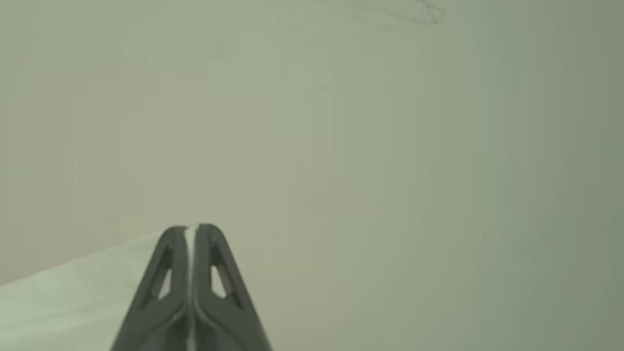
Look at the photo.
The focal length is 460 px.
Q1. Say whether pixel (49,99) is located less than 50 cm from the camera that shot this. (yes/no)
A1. Yes.

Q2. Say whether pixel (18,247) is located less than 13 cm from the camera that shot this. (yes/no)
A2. No.

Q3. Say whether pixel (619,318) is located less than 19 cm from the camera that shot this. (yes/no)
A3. No.

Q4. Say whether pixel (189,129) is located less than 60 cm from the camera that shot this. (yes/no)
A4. Yes.

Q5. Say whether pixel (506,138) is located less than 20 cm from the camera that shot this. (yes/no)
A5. No.

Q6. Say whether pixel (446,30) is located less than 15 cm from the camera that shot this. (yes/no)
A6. No.

